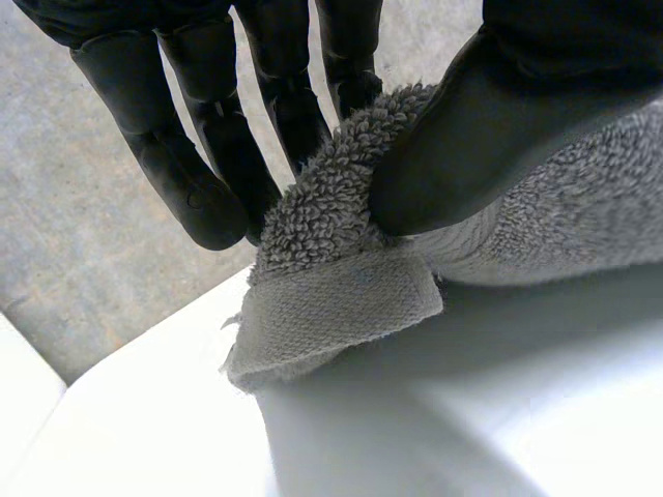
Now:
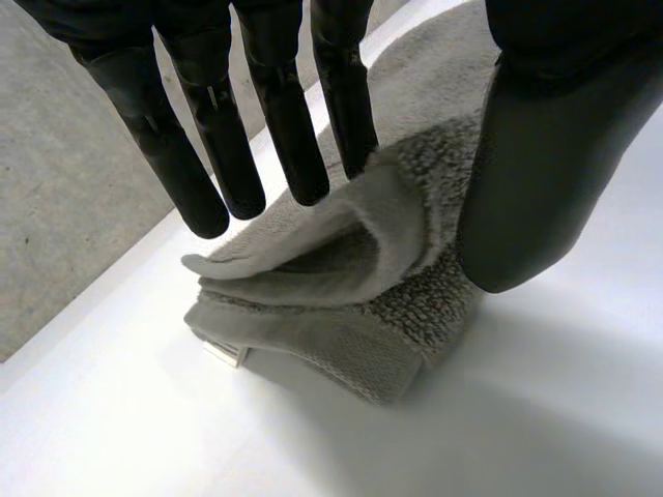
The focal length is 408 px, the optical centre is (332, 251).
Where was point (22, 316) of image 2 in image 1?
[217, 264]
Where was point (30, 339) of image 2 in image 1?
[218, 285]
